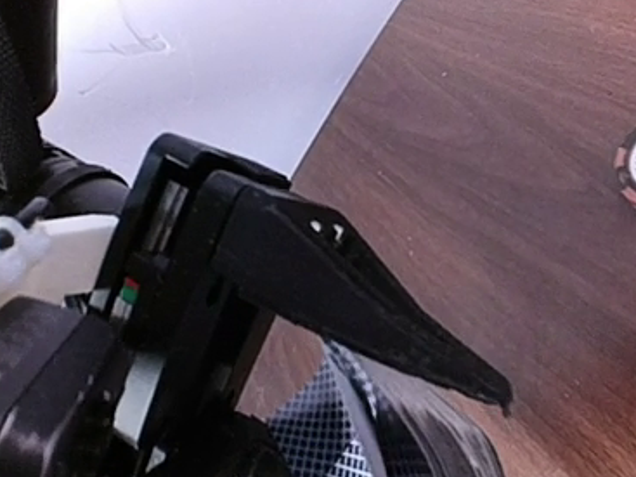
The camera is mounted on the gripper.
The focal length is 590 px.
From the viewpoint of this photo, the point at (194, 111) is 0.49 metres away.
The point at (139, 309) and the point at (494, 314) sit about 0.16 metres from each other.
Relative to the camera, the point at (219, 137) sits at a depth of 0.50 metres.
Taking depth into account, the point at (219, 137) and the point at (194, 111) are 0.03 metres apart.
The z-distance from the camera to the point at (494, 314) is 0.24 metres.
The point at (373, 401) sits 0.13 metres from the camera.
